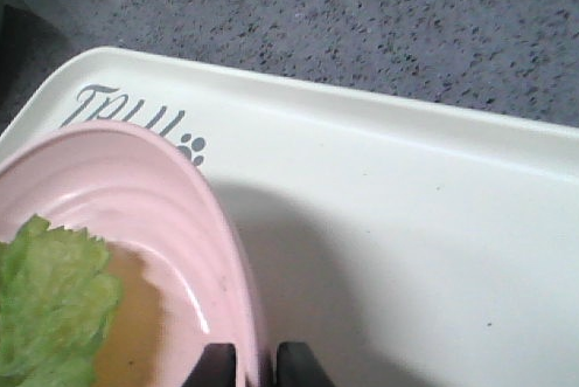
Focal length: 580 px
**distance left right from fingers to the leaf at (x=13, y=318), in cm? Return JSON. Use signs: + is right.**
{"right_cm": -8}

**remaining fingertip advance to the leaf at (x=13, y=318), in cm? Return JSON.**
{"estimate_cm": 6}

